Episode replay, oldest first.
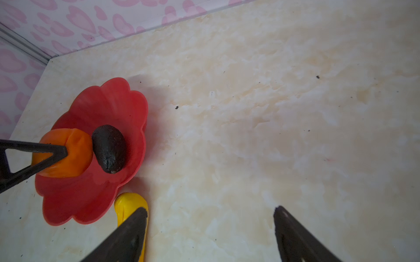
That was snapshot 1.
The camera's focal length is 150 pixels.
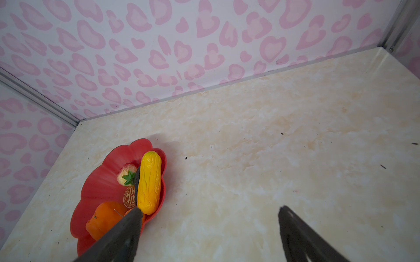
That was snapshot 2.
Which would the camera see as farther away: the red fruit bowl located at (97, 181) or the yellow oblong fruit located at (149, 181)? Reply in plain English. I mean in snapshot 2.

That would be the red fruit bowl.

